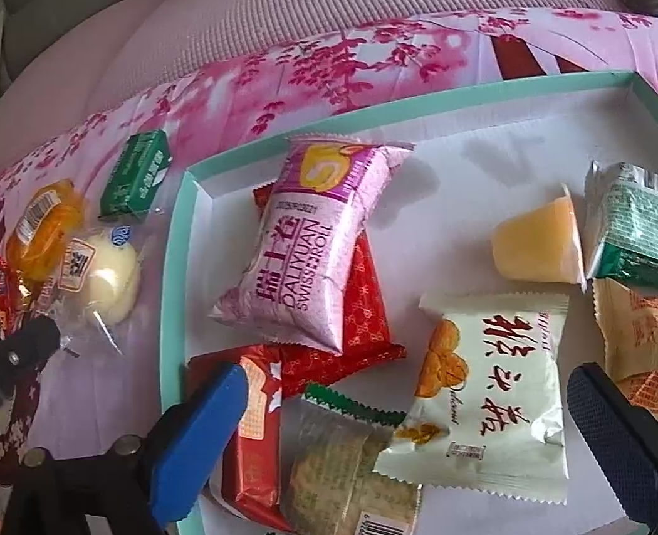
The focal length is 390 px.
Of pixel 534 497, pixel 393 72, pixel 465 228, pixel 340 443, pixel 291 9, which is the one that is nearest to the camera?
pixel 534 497

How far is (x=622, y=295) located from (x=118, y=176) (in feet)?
1.06

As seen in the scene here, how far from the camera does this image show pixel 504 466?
109 mm

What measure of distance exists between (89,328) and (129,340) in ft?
0.09

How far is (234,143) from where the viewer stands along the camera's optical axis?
25.9cm

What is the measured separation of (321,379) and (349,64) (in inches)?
8.85

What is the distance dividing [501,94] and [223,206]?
179 mm

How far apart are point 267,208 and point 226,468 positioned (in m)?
0.11

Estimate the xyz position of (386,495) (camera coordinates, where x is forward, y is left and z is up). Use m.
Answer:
(0.124, -0.017, -0.084)

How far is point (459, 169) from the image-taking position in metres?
0.20

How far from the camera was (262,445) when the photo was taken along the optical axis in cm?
13.8

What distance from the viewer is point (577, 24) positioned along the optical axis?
0.737ft

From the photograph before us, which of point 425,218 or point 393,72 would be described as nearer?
point 425,218

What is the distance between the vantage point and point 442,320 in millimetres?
143

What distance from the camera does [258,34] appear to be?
34.4 centimetres

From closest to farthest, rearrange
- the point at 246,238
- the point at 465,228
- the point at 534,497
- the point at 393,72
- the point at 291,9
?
1. the point at 534,497
2. the point at 465,228
3. the point at 246,238
4. the point at 393,72
5. the point at 291,9

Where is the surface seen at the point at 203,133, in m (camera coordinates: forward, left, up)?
(0.277, 0.101, 0.101)

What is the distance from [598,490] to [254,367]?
0.15m

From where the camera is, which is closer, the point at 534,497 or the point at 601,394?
the point at 601,394

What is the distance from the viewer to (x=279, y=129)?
25.1 centimetres

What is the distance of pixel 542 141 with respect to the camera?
0.19 metres

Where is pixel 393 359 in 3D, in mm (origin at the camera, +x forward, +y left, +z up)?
(156, -26, -38)

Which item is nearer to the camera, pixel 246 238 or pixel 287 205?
pixel 287 205
